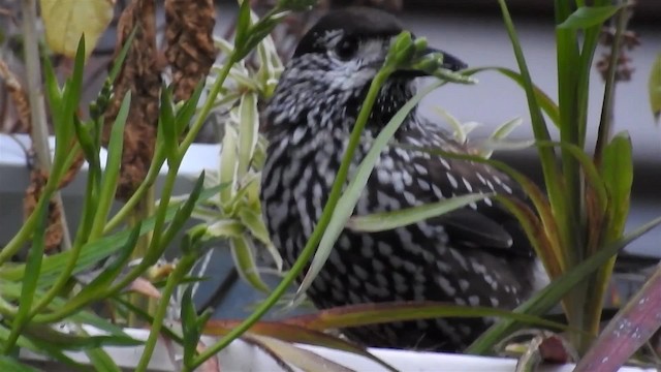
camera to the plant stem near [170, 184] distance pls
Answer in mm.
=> 739 mm
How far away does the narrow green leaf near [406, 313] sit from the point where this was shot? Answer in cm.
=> 82.6 cm
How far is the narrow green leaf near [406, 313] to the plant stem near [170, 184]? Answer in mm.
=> 158 mm
